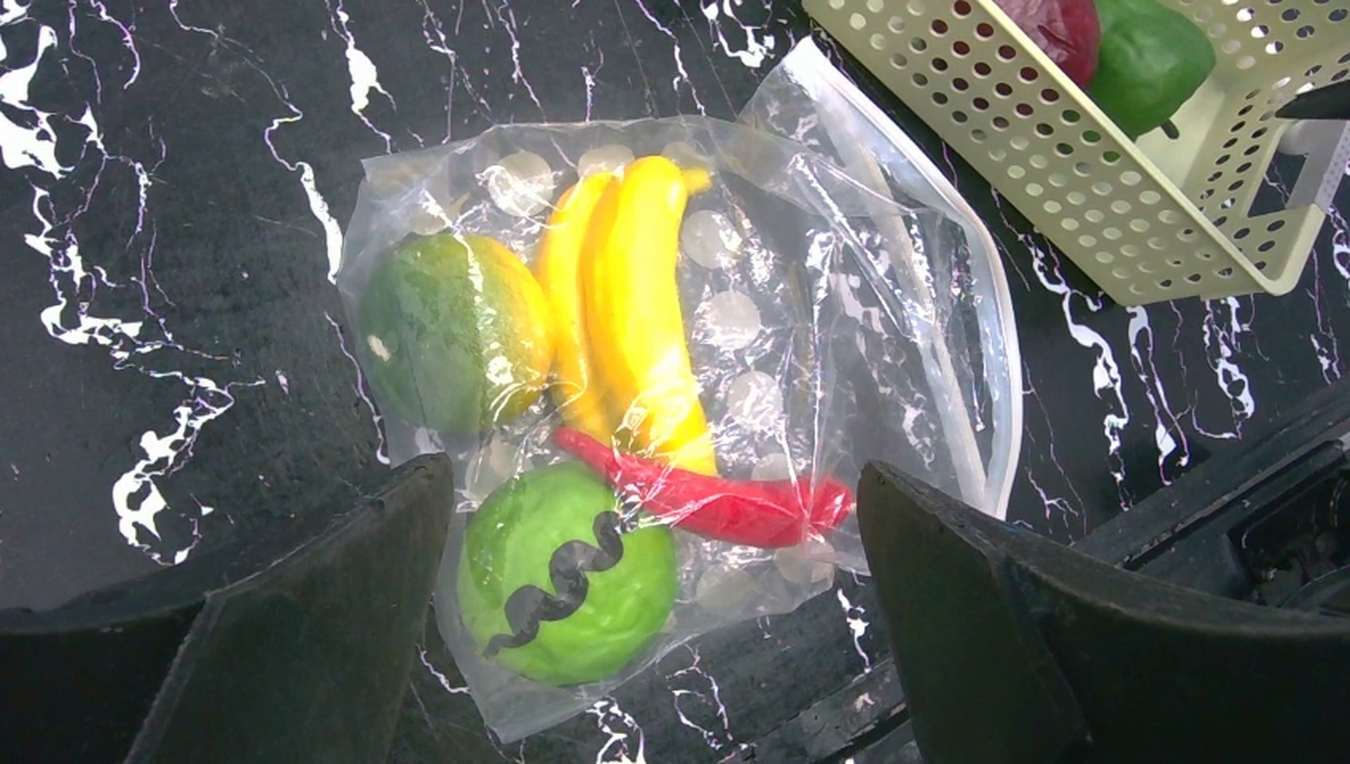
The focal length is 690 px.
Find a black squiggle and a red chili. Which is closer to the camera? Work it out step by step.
Black squiggle: at (537, 605), depth ≈ 22.4 cm
Red chili: at (756, 513), depth ≈ 26.4 cm
Compare the depths: 22.4 < 26.4
Closer to the camera: black squiggle
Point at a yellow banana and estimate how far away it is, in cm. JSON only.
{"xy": [634, 322], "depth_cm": 25.1}
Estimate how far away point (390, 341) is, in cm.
23.4
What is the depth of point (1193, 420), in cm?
43.1
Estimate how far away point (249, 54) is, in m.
0.282
